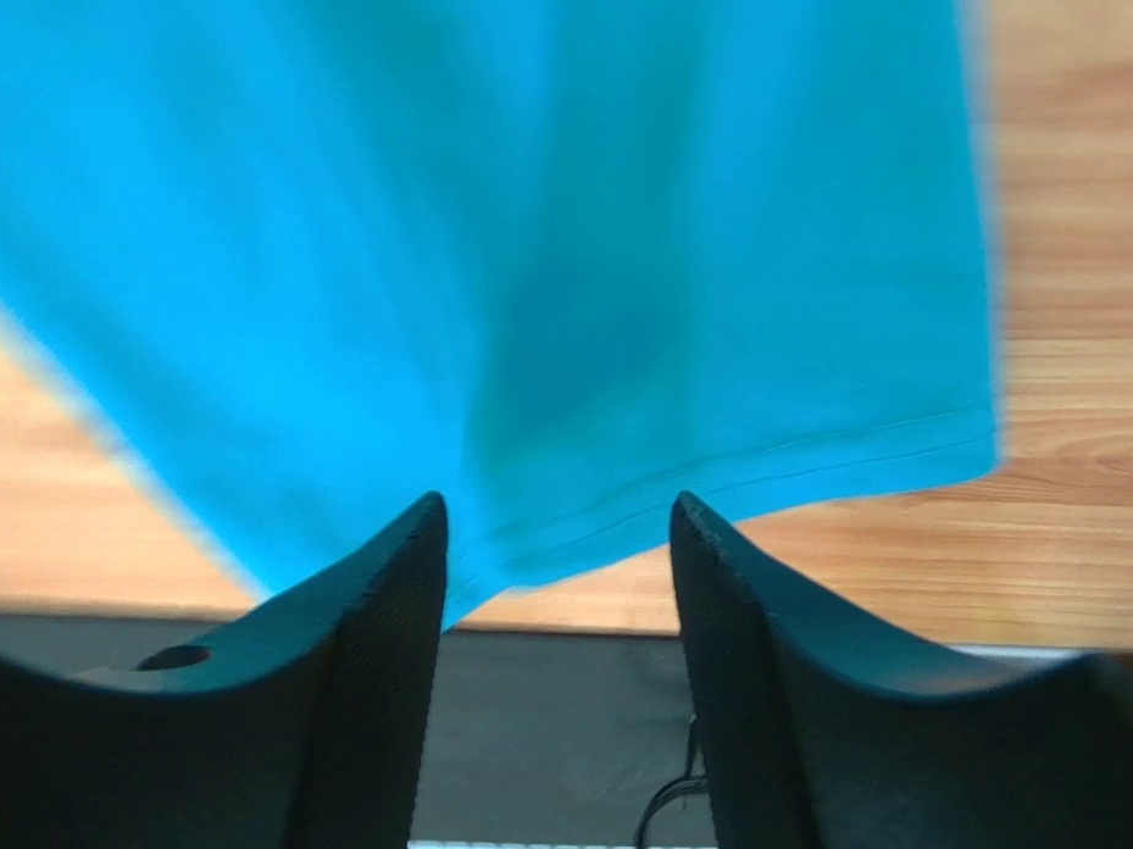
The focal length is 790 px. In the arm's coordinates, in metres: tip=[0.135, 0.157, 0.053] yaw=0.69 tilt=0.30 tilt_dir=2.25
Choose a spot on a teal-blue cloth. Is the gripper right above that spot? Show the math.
Teal-blue cloth: at (504, 237)
Where the gripper would land: (565, 385)
Error right in the picture ~ -0.011 m
Error up in the picture ~ 0.037 m
Picture right, in the arm's axes = (cos(yaw), sin(yaw)) = (cos(0.69), sin(0.69)) = (0.771, 0.637)
Picture up, in the arm's axes = (-sin(yaw), cos(yaw)) = (-0.637, 0.771)
Move = error right * picture right + error up * picture up = -0.011 * (0.771, 0.637) + 0.037 * (-0.637, 0.771) = (-0.032, 0.022) m
New position = tip + move = (0.135, 0.157) + (-0.032, 0.022) = (0.103, 0.179) m
Distance to move = sqrt((-0.032)**2 + 0.022**2) = 0.039 m
Lined up (within 0.02 m)? 0.039 >= 0.02, so no
